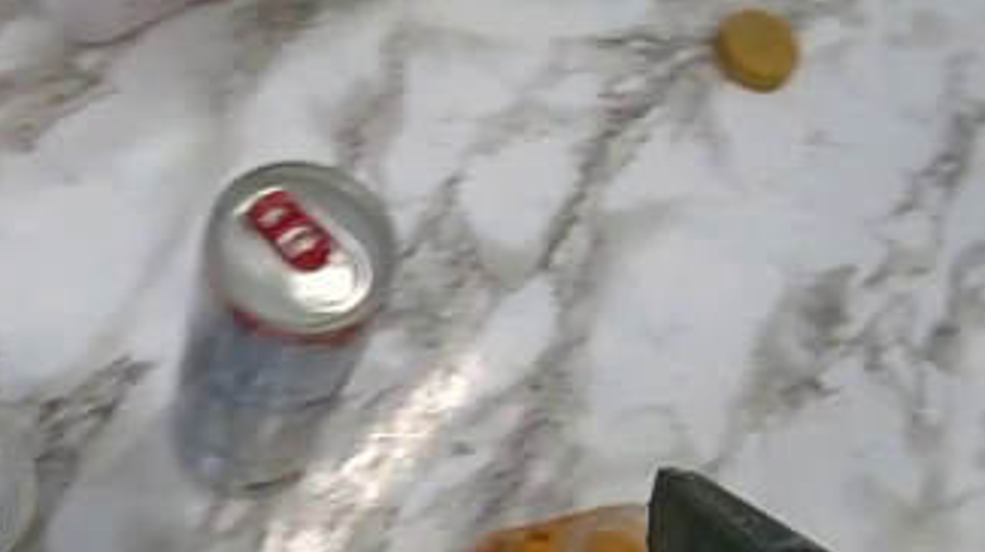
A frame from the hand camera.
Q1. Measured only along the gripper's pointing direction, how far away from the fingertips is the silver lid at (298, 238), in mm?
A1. 141 mm

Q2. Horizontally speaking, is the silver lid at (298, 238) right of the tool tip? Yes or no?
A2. no

